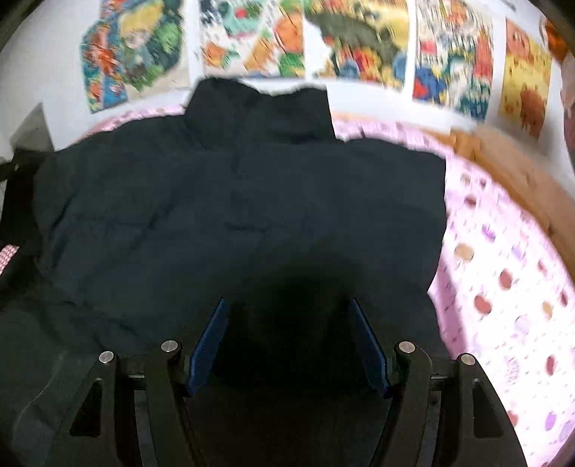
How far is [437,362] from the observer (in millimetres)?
66

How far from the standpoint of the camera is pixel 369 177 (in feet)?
0.654

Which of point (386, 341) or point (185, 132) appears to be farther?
point (185, 132)

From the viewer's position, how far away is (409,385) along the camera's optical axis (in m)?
0.055

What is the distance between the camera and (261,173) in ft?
0.657

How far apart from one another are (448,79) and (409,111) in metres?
0.163

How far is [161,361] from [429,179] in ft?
0.852

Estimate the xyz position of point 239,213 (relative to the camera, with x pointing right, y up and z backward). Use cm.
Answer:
(-3.8, 1.6, -18.3)

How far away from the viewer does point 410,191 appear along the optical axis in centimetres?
19.1

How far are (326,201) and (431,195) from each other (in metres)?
0.107

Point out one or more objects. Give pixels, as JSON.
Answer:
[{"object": "wooden bed rail", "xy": [509, 165]}, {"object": "pink spotted sheet", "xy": [509, 269]}]

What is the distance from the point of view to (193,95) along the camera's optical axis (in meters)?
0.304

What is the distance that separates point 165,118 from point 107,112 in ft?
1.887

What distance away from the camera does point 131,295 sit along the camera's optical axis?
14.1 centimetres

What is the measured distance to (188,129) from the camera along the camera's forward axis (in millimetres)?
319

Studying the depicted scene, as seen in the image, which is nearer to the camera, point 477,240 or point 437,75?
point 477,240

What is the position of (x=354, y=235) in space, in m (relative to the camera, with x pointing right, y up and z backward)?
(0.050, -0.001, -0.169)

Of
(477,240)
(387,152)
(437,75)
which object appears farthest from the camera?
(437,75)
